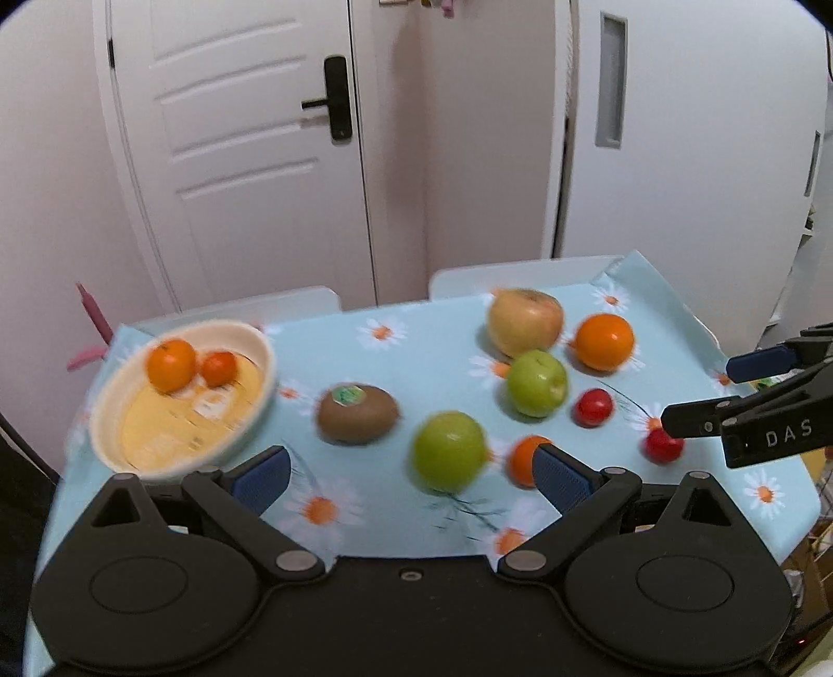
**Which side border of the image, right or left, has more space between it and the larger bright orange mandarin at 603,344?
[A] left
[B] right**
[A] left

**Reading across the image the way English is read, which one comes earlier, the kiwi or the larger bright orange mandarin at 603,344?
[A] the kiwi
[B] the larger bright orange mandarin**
[A] the kiwi

